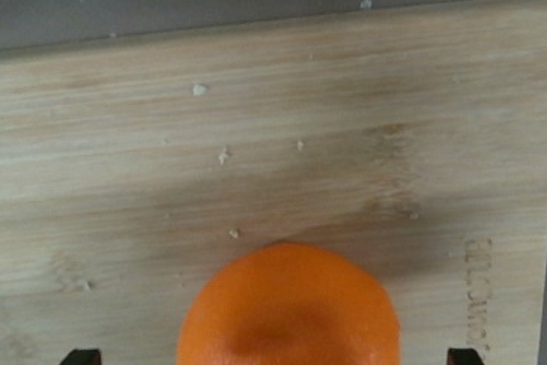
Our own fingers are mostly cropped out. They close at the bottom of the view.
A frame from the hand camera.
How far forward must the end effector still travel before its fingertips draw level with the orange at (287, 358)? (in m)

0.005 meters.

